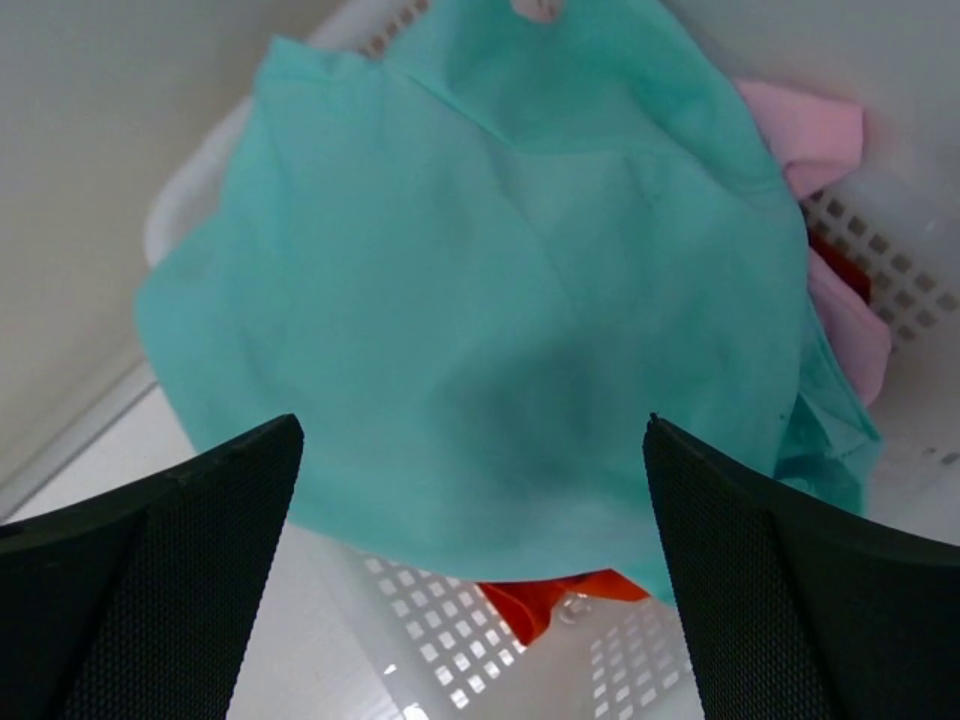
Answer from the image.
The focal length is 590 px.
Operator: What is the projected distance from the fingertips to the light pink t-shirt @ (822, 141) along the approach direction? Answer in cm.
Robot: Still 11.1 cm.
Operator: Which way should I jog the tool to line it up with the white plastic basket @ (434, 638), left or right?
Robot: The white plastic basket @ (434, 638)? left.
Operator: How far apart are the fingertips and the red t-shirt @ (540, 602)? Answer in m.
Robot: The red t-shirt @ (540, 602) is 0.156 m away.
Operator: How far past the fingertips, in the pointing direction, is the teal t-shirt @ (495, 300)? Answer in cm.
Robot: Approx. 6.2 cm.
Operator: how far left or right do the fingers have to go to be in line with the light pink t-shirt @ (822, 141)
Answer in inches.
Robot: Maybe 4.8 in to the right.
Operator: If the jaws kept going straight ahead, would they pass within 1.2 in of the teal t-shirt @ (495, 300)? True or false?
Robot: True.
